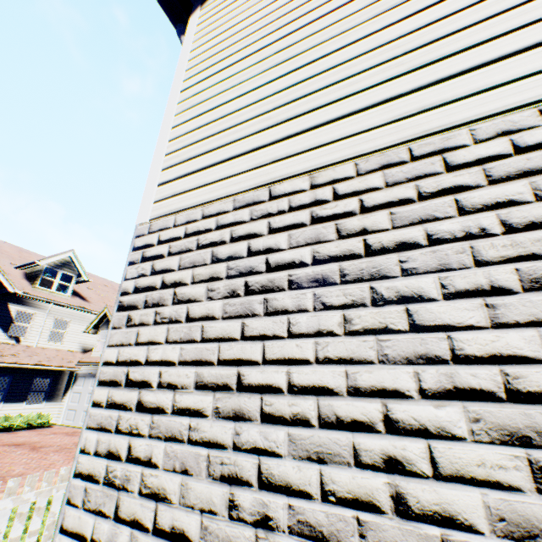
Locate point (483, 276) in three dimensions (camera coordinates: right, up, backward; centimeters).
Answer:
(80, -2, -102)

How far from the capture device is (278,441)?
3.66ft

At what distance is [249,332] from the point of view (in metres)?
1.36

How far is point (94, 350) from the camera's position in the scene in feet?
57.2

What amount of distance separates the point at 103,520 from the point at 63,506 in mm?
409

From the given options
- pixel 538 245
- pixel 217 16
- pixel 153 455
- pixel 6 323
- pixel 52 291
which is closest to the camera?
pixel 538 245

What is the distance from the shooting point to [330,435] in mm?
1043

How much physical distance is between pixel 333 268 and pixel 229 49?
2.58 metres

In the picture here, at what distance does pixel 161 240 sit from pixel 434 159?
5.66 feet

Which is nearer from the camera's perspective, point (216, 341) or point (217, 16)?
point (216, 341)

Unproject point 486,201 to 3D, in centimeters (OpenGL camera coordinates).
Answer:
(88, 29, -111)

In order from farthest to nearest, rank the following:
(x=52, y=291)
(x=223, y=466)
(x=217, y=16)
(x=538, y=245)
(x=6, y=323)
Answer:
(x=52, y=291)
(x=6, y=323)
(x=217, y=16)
(x=223, y=466)
(x=538, y=245)

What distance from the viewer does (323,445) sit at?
1.04 m

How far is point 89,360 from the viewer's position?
55.0 feet

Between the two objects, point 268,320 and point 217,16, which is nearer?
point 268,320

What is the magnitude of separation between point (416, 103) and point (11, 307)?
20805mm

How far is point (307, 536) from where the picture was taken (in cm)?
96

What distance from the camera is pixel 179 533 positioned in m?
1.15

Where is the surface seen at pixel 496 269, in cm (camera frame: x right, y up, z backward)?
(84, 0, -101)

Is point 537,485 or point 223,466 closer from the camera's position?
point 537,485

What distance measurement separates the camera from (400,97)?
1.50 m

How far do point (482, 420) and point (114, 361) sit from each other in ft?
6.10

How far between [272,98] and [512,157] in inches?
61.1
